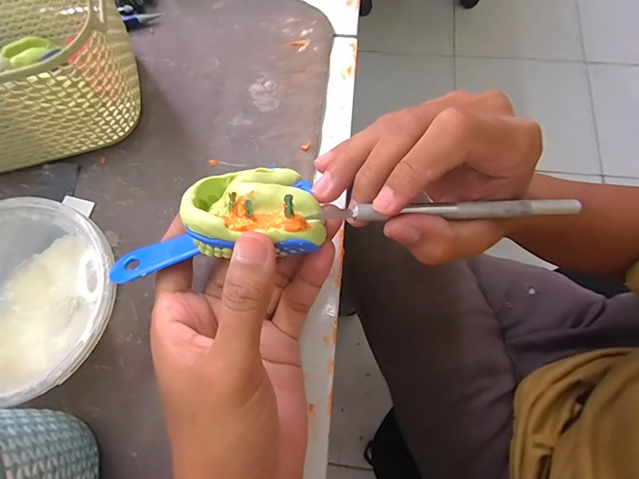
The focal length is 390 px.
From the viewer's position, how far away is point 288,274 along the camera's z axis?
200 millimetres

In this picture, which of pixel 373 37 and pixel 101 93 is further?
pixel 373 37

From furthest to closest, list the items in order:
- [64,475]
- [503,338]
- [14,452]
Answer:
[503,338] > [64,475] > [14,452]

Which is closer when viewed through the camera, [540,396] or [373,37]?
[540,396]

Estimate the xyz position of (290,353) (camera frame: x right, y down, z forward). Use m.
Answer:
(-0.015, 0.058, 0.200)

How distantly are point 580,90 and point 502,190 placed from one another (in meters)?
1.28

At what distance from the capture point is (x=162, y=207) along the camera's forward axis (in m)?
0.25

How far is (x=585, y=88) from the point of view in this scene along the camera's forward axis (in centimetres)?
119.0

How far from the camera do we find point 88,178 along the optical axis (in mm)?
256

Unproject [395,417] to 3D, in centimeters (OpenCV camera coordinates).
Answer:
(9.2, 21.7, 47.8)

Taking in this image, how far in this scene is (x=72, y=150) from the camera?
0.25m

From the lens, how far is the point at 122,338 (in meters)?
0.22

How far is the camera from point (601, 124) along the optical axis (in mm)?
1168

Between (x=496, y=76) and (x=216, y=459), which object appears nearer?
(x=216, y=459)

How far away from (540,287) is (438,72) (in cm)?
97.0

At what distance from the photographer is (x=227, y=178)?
0.21 metres

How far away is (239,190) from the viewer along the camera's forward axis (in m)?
0.18

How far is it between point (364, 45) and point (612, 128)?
772 millimetres

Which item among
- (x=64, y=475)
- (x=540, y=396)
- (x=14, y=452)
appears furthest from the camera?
(x=540, y=396)

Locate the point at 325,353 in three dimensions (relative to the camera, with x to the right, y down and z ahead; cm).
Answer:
(0.3, 6.6, 22.5)

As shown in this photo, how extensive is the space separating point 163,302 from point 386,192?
0.383ft

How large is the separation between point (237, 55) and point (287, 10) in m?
0.06

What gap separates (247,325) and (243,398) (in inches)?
1.06
